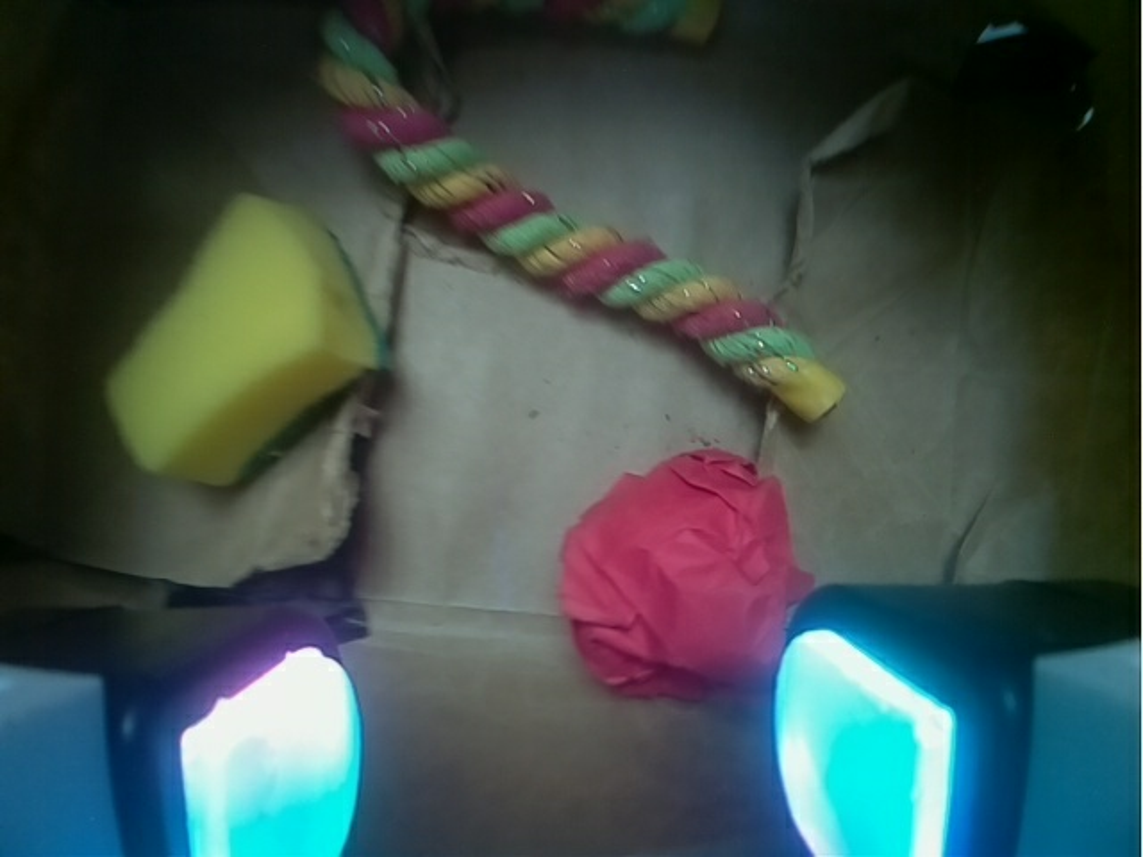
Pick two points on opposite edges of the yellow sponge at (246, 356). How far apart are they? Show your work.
True size ≈ 3.8 cm
Edge pixels: (168, 302), (318, 406)
Apparent size = √((318 - 168)² + (406 - 302)²) = 183 px
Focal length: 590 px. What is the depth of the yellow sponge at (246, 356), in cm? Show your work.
Distance from the camera = focal length × true size / apparent size = 590 × 3.8 / 183 = 12.3 cm
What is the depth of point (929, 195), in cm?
15.5
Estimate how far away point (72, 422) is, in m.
0.145
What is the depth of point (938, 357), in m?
0.158
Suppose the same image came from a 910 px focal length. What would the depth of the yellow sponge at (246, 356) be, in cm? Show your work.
Distance from the camera = focal length × true size / apparent size = 910 × 3.8 / 183 = 18.9 cm
